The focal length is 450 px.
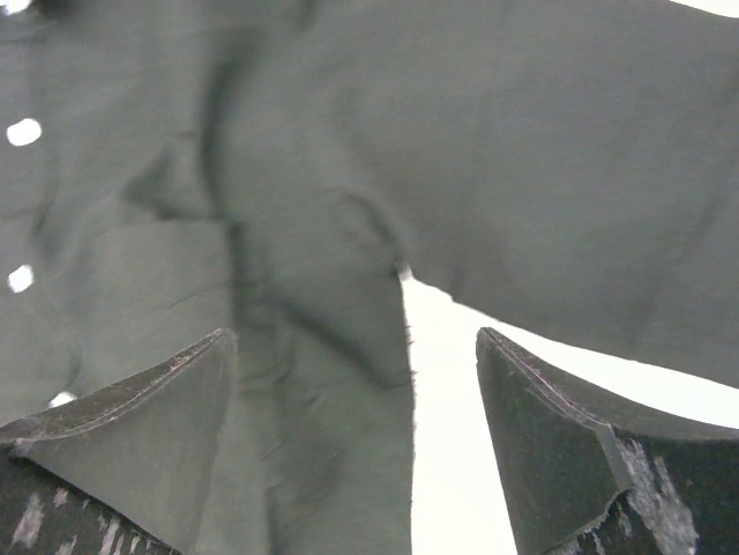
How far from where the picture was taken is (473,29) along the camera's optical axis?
22.3cm

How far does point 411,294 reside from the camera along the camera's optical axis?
237mm

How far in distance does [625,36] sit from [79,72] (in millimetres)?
291

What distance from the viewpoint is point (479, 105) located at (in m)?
0.225

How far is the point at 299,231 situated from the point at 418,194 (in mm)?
66

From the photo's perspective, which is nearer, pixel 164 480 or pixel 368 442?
pixel 164 480

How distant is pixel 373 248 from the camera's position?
232mm

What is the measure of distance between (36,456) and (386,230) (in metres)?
0.175

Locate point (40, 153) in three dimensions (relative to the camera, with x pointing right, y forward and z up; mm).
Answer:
(-194, 262, 74)

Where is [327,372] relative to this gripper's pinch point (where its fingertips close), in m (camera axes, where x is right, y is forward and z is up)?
(-0.017, 0.085, -0.028)

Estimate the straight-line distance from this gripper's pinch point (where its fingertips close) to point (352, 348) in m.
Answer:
0.093

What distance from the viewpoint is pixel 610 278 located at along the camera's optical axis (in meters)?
0.219

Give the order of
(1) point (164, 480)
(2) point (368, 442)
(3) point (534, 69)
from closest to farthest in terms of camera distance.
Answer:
1. (1) point (164, 480)
2. (3) point (534, 69)
3. (2) point (368, 442)

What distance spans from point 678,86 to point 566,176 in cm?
6.5

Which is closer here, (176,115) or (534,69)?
(534,69)

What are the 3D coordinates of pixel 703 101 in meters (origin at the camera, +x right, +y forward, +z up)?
(0.155, 0.210, 0.084)

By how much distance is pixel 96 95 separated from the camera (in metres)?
0.255

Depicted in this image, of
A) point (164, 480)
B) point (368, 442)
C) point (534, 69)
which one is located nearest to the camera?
point (164, 480)

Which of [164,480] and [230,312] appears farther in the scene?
[230,312]

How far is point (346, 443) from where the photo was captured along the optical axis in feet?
0.800

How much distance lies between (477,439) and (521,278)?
0.088m

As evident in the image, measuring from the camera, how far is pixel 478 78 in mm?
224

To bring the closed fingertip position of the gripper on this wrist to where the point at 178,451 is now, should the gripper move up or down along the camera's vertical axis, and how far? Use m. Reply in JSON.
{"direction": "down", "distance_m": 0.020}

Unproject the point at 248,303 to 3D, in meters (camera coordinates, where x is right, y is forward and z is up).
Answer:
(-0.064, 0.233, -0.012)

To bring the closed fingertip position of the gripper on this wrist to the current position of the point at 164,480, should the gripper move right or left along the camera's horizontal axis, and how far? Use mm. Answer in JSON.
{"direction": "left", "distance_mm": 39}

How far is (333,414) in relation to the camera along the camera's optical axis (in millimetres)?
242
